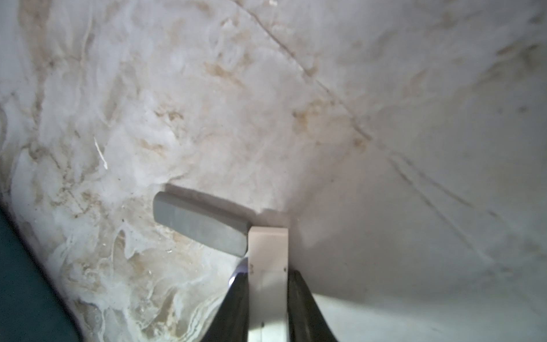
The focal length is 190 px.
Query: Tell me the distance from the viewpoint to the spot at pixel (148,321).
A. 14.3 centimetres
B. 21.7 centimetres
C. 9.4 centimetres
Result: A
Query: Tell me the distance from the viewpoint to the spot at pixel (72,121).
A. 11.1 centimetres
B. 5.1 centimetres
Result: A
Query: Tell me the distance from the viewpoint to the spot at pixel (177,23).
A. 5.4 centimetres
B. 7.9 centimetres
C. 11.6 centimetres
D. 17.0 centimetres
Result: B
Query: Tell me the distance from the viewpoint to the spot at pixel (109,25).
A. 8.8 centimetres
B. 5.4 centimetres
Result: A
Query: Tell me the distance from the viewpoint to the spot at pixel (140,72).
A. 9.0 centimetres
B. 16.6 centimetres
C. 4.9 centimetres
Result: A
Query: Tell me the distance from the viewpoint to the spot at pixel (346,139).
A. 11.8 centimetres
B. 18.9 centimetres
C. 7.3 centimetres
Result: C
